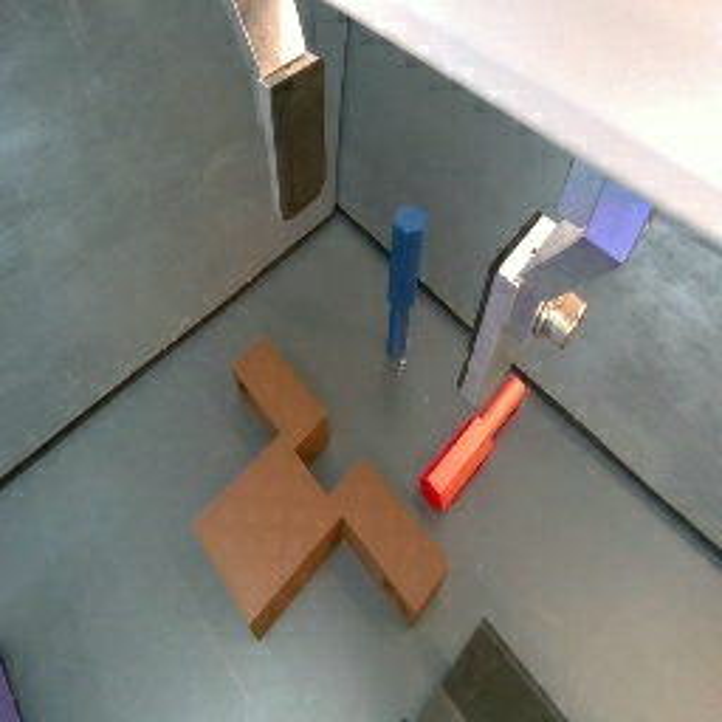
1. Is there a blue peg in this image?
Yes.
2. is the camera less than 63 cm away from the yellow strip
Not in frame.
